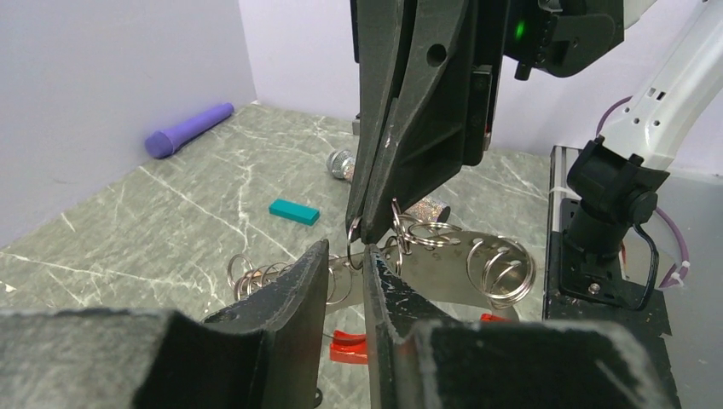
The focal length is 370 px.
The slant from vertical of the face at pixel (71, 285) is 90°.
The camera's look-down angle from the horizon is 38°.
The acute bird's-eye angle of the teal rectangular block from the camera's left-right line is 25°.
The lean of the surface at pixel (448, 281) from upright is 15°.
